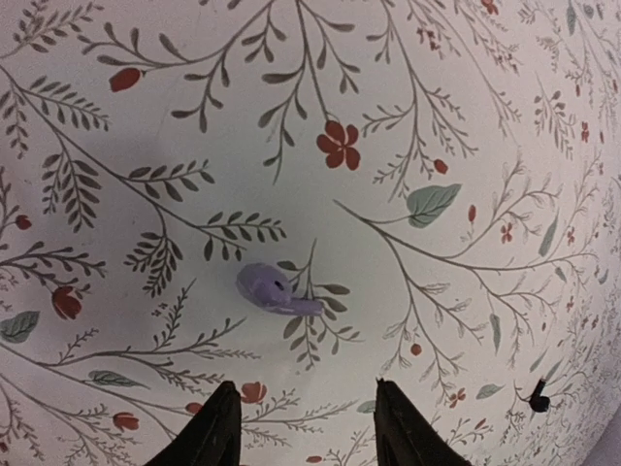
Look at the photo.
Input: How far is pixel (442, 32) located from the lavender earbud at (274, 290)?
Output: 5.3 inches.
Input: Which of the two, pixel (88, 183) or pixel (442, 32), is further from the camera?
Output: Pixel (442, 32).
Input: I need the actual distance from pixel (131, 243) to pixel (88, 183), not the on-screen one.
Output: 1.0 inches.
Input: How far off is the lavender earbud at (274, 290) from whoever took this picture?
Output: 4.7 inches.
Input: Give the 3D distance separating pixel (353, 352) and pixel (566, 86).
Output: 8.6 inches.
